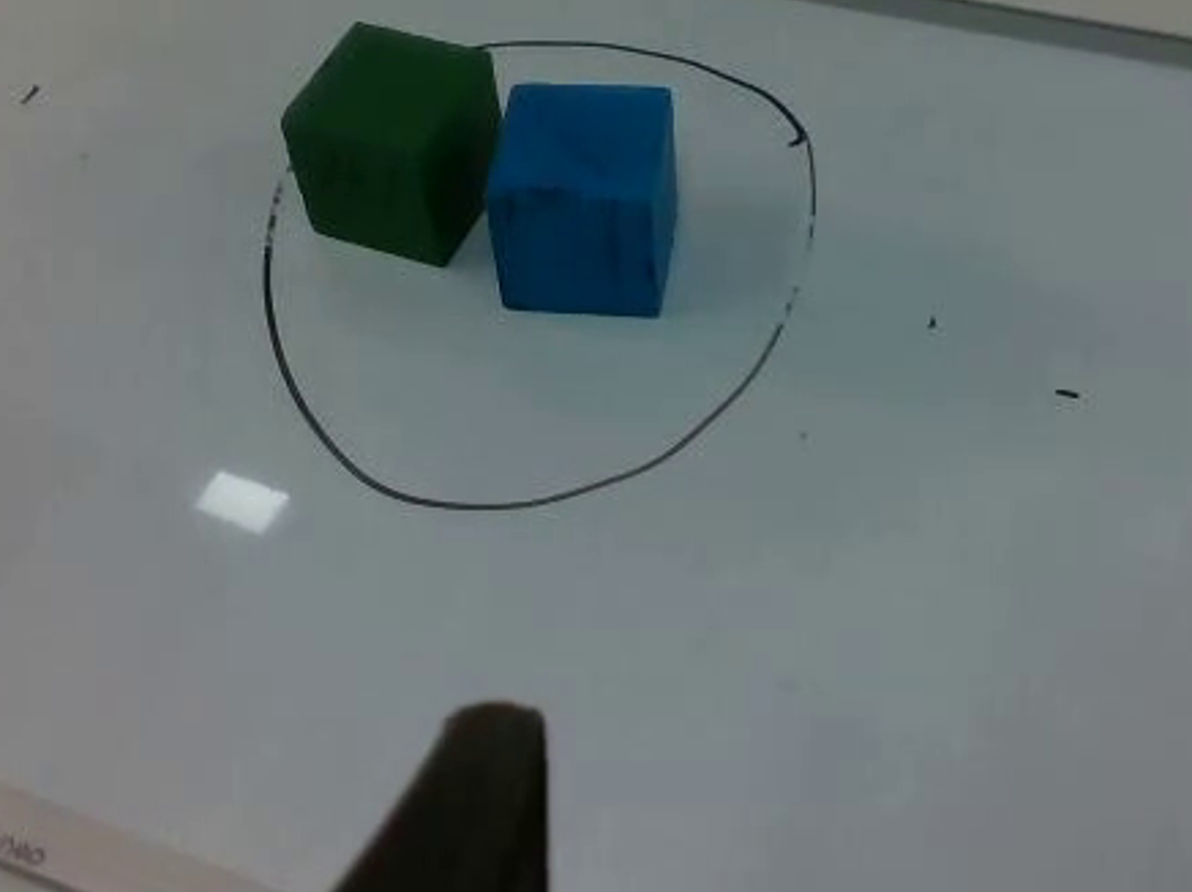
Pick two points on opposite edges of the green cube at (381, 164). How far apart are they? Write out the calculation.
Real size ≈ 6.5 cm
Endpoints: (363, 245), (412, 37)
Size in the image = sqrt((412 - 363)^2 + (245 - 37)^2) = 214 px
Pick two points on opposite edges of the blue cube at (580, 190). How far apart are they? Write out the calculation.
Real size ≈ 6.7 cm
Endpoints: (580, 85), (580, 312)
Size in the image = 312 - 85 = 227 px
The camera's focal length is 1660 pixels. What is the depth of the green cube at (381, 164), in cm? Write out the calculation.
Distance from the camera = focal length * real size / size in the image = 1660 * 6.5 / 214 = 50.4 cm
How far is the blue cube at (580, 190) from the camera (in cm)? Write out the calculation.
Distance from the camera = focal length * real size / size in the image = 1660 * 6.7 / 227 = 49.0 cm
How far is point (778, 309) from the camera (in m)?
0.496
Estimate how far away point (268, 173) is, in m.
0.553
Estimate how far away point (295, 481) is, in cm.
46.7
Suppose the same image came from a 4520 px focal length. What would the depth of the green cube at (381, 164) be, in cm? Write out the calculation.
Distance from the camera = focal length * real size / size in the image = 4520 * 6.5 / 214 = 137.3 cm
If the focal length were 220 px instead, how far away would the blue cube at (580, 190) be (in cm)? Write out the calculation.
Distance from the camera = focal length * real size / size in the image = 220 * 6.7 / 227 = 6.5 cm
